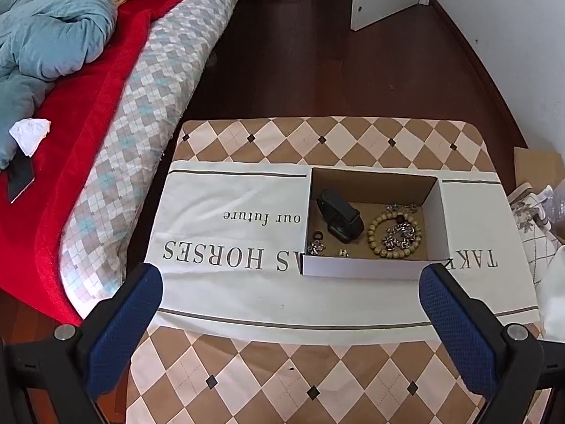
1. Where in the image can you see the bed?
(45,112)
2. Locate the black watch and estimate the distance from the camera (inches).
(340,218), 15.6 inches
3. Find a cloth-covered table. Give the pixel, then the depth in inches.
(276,378), 12.3 inches
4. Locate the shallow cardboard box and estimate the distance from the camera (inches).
(437,223), 14.9 inches
